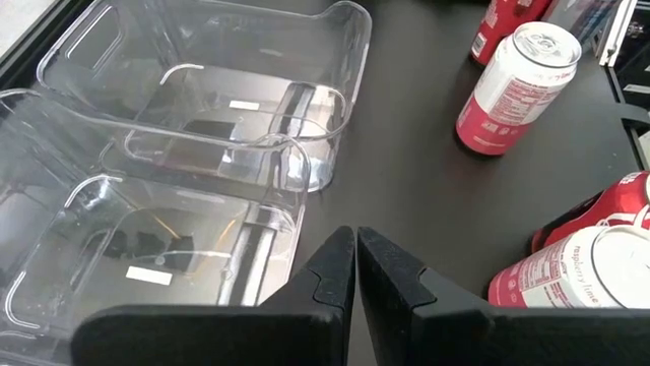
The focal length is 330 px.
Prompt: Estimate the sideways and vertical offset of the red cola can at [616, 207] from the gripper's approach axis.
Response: 180 millimeters right, 31 millimeters down

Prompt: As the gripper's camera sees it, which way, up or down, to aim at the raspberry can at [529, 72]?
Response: up

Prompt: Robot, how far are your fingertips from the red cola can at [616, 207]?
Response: about 209 millimeters

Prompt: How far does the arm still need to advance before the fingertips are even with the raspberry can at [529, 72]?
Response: about 185 millimeters

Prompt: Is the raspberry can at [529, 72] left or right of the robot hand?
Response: right

